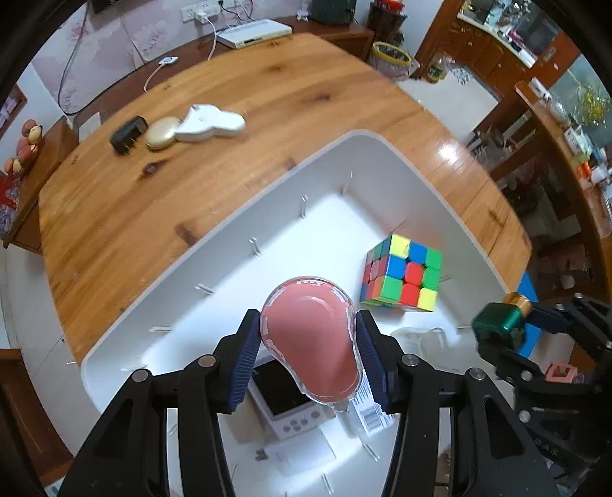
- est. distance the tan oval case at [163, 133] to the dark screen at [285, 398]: 0.317m
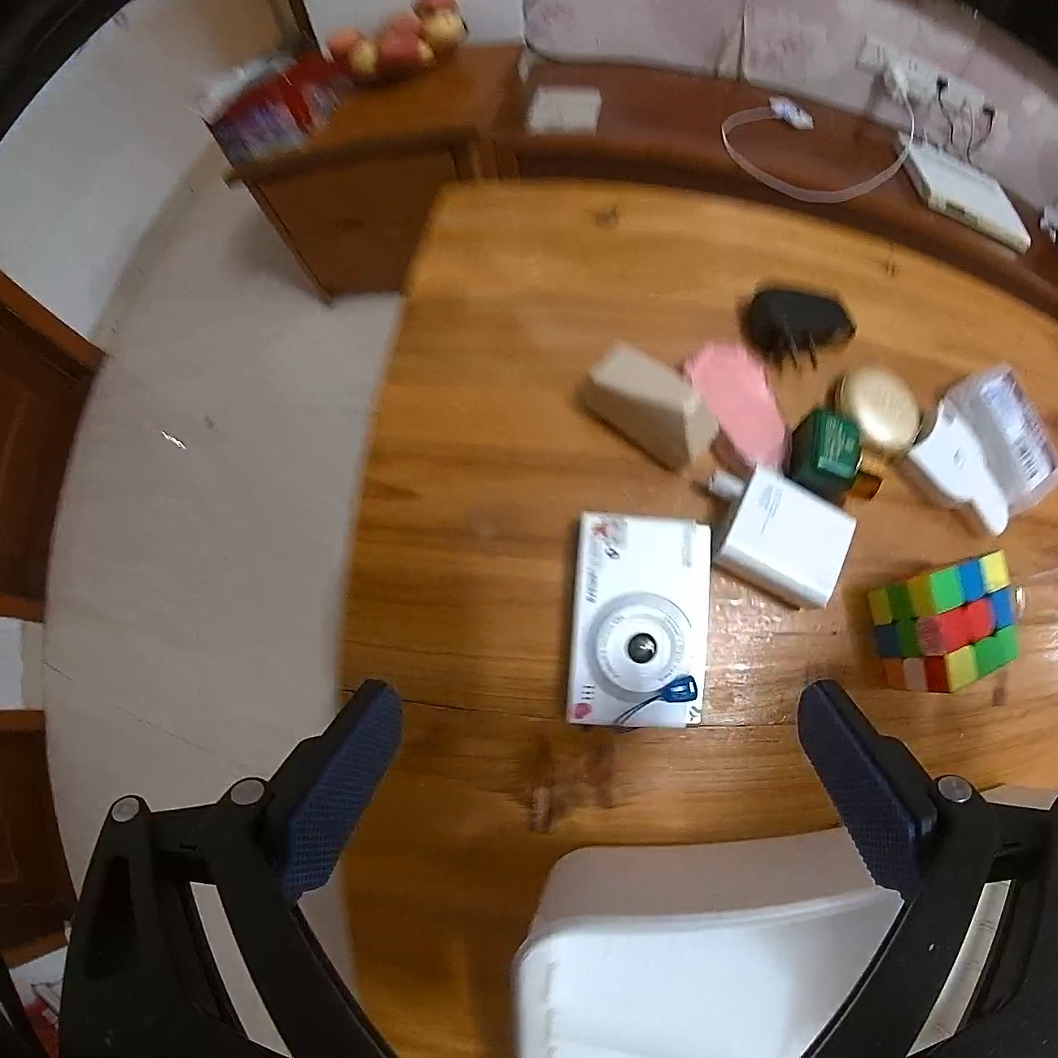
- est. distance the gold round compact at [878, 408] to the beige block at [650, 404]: 0.134m
